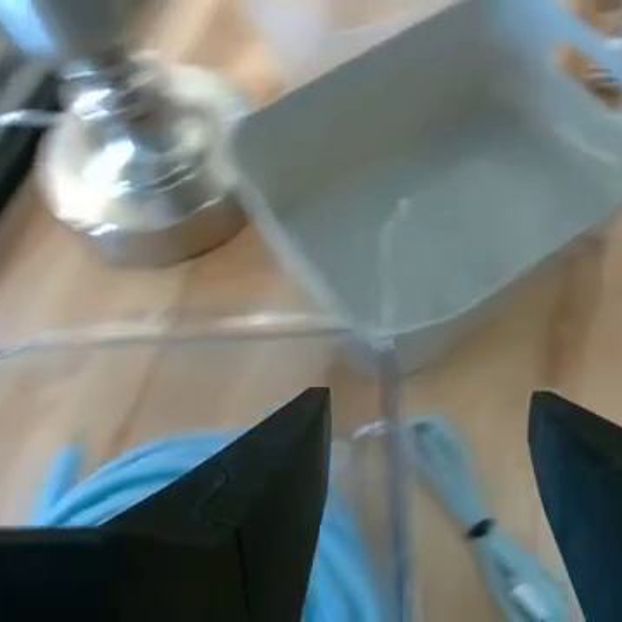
how far forward along the gripper's pointing direction is the grey bin at (441, 161) relative to the finger tips
Use inches. Answer in a sentence.
Looking down the gripper's axis, the fingertips are behind the grey bin at (441, 161) by 10.5 inches.
For this frame, decide whether the end effector is aligned with the grey bin at (441, 161) to within 1 inch.
No.
